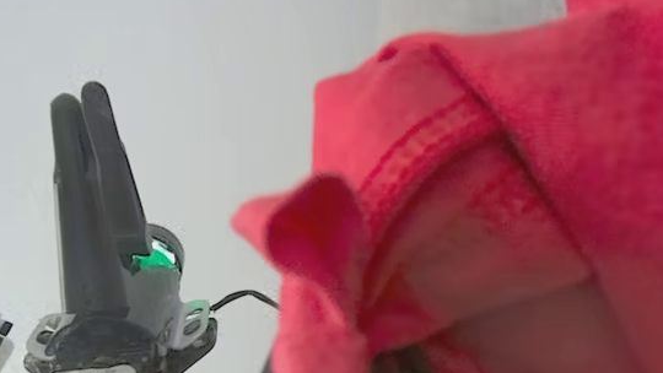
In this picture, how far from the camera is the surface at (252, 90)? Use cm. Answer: 72.1 cm.
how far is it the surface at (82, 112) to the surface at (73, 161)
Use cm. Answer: 2.0 cm.
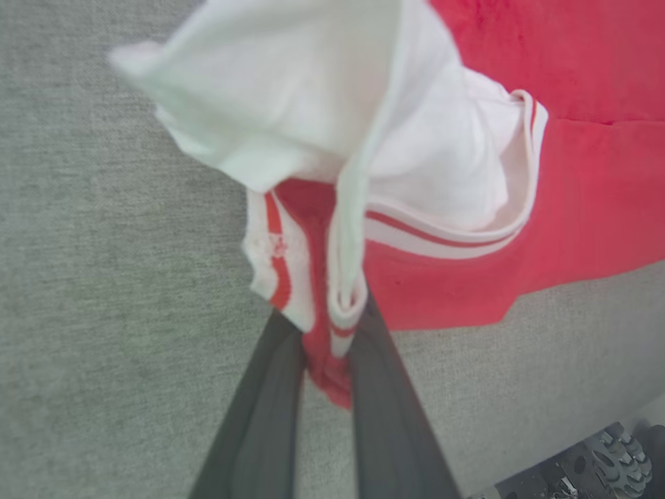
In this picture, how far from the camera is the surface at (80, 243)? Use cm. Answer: 10.9 cm.
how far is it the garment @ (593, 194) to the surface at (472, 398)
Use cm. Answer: 12.6 cm.
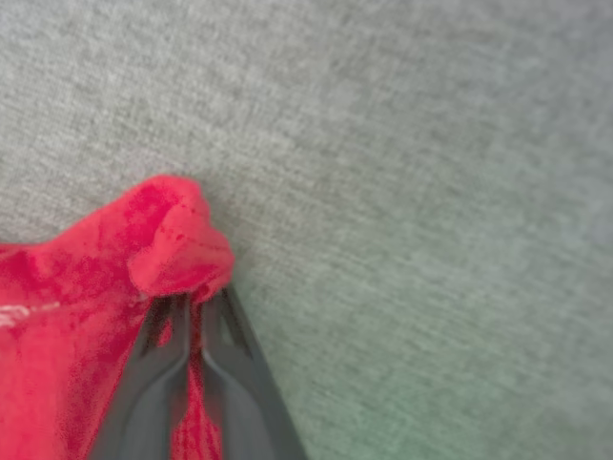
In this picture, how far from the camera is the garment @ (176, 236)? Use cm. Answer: 8.1 cm.
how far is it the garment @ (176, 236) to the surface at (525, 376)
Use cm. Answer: 7.1 cm.
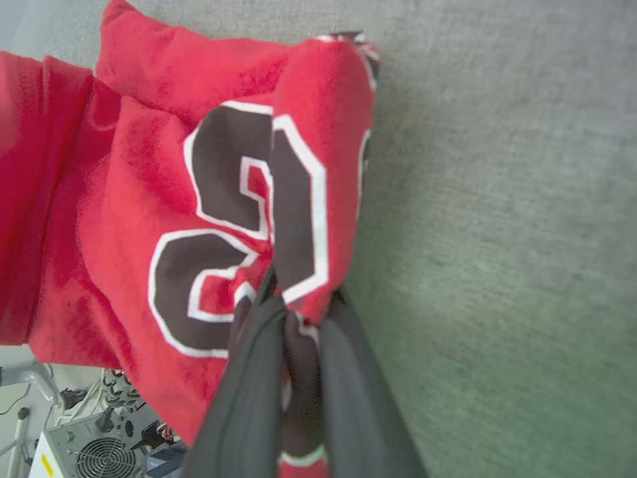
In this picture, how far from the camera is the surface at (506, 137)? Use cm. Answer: 9.1 cm.
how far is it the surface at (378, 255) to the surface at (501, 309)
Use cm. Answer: 3.7 cm.
